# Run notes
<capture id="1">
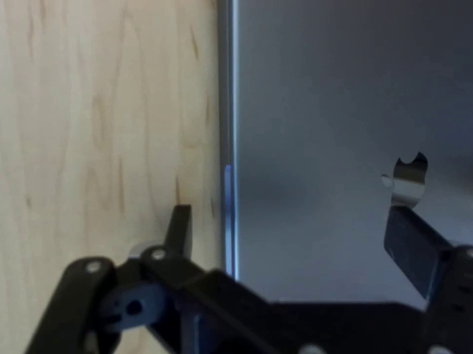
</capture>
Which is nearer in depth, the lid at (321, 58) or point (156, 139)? point (156, 139)
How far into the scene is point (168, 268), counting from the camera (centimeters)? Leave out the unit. 11
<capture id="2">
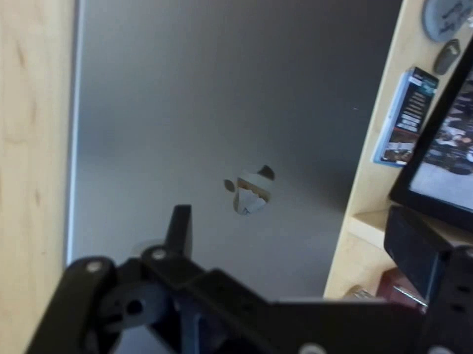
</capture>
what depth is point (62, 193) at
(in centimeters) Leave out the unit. 19
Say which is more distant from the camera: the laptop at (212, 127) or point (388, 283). point (388, 283)
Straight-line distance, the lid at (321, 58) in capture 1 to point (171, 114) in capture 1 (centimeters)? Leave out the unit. 8
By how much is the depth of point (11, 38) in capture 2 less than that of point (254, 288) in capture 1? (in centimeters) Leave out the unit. 3
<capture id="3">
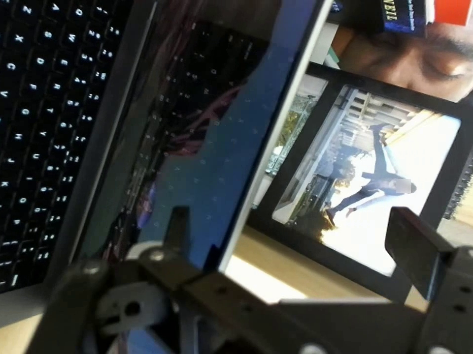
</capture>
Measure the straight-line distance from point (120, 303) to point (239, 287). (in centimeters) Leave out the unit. 4
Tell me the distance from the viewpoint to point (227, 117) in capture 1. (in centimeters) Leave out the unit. 16
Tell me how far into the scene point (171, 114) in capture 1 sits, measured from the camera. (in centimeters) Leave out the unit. 15
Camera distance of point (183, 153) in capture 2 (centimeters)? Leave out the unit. 23
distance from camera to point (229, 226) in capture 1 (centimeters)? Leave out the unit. 17
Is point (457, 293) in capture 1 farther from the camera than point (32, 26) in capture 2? no
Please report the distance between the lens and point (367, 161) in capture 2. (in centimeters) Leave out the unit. 34
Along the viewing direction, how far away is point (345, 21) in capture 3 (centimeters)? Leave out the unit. 44
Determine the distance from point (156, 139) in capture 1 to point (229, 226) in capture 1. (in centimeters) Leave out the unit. 6
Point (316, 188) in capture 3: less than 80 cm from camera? yes
